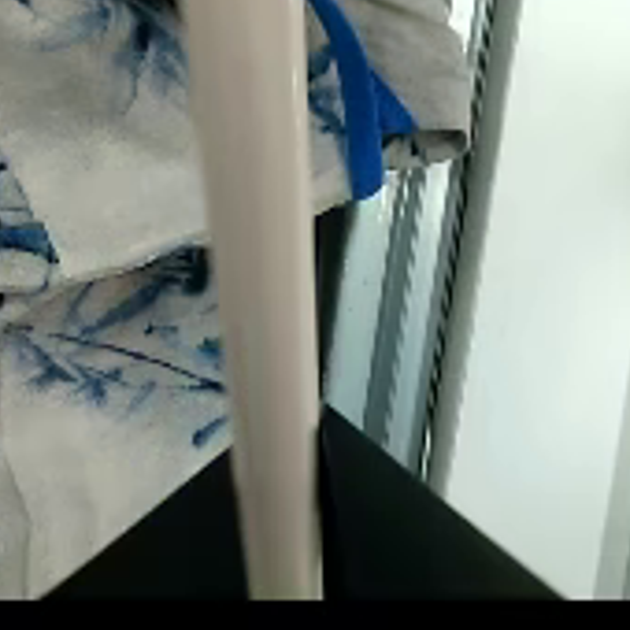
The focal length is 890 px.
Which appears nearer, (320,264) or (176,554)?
(176,554)

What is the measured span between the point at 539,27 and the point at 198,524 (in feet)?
0.80

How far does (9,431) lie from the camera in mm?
235

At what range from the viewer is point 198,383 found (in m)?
0.24

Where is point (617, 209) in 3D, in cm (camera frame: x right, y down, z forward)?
(9.9, -3.5, 29.4)

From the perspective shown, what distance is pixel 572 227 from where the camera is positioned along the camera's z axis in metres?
0.29

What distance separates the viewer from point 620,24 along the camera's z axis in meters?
0.29

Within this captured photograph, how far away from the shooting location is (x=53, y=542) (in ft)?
0.73

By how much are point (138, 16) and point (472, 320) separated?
5.63 inches

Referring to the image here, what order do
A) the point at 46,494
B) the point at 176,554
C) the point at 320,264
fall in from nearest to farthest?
1. the point at 176,554
2. the point at 46,494
3. the point at 320,264

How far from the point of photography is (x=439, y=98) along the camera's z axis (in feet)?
0.79

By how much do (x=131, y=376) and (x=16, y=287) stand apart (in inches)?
2.03

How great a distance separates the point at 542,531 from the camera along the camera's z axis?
30.0cm

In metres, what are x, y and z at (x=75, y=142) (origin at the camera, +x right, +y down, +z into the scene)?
(-0.057, -0.041, 0.208)

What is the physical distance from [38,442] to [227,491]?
168mm

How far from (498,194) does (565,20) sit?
58mm

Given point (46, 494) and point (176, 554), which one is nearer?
point (176, 554)

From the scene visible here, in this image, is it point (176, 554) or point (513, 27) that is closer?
point (176, 554)

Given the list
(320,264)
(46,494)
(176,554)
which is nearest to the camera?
(176,554)

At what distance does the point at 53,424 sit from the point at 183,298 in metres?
0.05

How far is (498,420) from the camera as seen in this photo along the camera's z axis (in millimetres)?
292

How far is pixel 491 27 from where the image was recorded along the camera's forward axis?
0.28 m

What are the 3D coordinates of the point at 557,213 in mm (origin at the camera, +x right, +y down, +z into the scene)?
(78, -33, 289)
